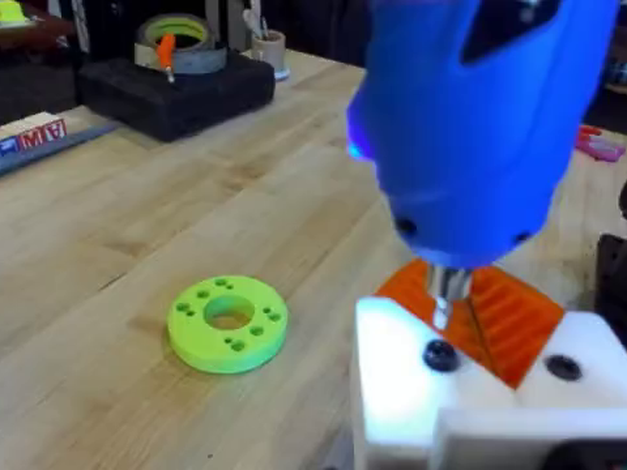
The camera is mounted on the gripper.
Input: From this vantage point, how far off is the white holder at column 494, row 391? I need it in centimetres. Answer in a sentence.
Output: Looking through the camera, the white holder at column 494, row 391 is about 9.8 centimetres away.
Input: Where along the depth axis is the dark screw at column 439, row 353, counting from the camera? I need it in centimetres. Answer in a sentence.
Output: The photo places the dark screw at column 439, row 353 at a depth of 10.8 centimetres.
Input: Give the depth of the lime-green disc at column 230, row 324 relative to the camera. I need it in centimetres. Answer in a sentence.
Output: The photo places the lime-green disc at column 230, row 324 at a depth of 37.3 centimetres.
